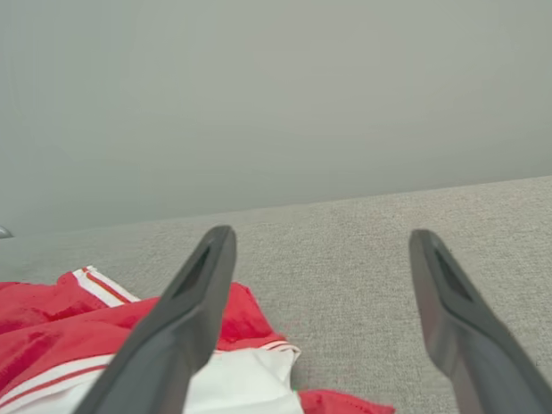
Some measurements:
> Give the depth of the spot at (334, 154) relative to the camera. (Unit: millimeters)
Estimated at 568 millimeters.
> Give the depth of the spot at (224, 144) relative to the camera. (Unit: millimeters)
Estimated at 596 millimeters.
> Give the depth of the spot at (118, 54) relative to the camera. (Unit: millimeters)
Estimated at 561 millimeters.
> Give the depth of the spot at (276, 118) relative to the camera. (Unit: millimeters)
Estimated at 558 millimeters.
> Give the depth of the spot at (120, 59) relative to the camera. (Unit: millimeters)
Estimated at 562 millimeters.
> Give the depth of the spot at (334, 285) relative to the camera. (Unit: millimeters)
Estimated at 280 millimeters.
